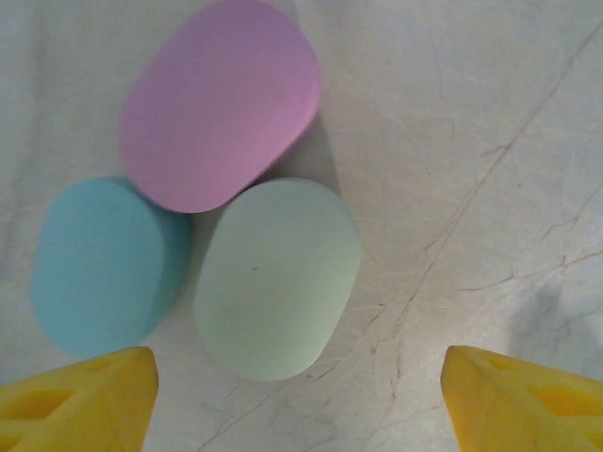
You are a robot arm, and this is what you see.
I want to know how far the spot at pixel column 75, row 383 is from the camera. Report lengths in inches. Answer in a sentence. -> Relative to the camera, the spot at pixel column 75, row 383 sits at a depth of 2.7 inches.
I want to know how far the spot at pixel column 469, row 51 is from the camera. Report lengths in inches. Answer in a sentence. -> Relative to the camera, the spot at pixel column 469, row 51 sits at a depth of 4.1 inches.
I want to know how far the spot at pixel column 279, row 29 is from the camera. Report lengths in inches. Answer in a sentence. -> Relative to the camera, the spot at pixel column 279, row 29 sits at a depth of 3.4 inches.
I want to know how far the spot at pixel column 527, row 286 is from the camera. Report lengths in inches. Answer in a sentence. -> Relative to the camera, the spot at pixel column 527, row 286 sits at a depth of 4.5 inches.
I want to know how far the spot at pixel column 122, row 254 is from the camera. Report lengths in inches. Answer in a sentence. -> Relative to the camera, the spot at pixel column 122, row 254 sits at a depth of 4.1 inches.
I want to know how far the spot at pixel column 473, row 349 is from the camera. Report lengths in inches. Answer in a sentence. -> Relative to the camera, the spot at pixel column 473, row 349 sits at a depth of 3.3 inches.
